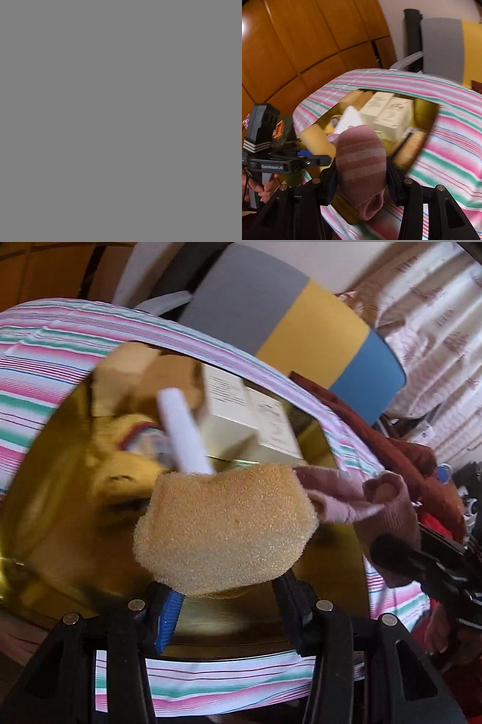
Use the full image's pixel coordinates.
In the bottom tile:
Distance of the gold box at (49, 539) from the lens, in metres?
0.108 m
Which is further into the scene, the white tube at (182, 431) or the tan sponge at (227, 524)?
the white tube
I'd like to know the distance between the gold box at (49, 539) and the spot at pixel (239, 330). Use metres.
0.975 m
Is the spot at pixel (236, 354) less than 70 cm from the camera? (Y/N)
Y
